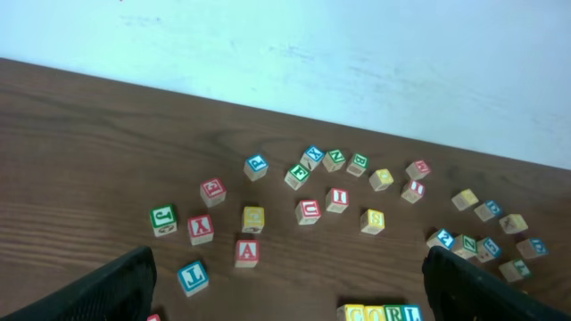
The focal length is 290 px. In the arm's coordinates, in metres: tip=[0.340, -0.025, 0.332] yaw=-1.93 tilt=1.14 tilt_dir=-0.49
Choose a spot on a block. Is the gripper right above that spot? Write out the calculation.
Block: at (193, 276)
Going straight down, the gripper lands: below the picture
Gap right in the picture ≈ -0.035 m
Gap up in the picture ≈ 0.078 m
Picture right, in the arm's axes = (cos(yaw), sin(yaw)) = (cos(-1.93), sin(-1.93)) = (-0.352, -0.936)
Picture up, in the arm's axes = (-sin(yaw), cos(yaw)) = (0.936, -0.352)
Move = gap right * picture right + gap up * picture up = -0.035 * (-0.352, -0.936) + 0.078 * (0.936, -0.352) = (0.085, 0.005) m
Goal = tip + move = (0.340, -0.025) + (0.085, 0.005) = (0.425, -0.020) m
Length of the move = sqrt(0.085^2 + 0.005^2) = 0.085 m
Lined up (within 0.02 m)? 0.085 >= 0.02, so no
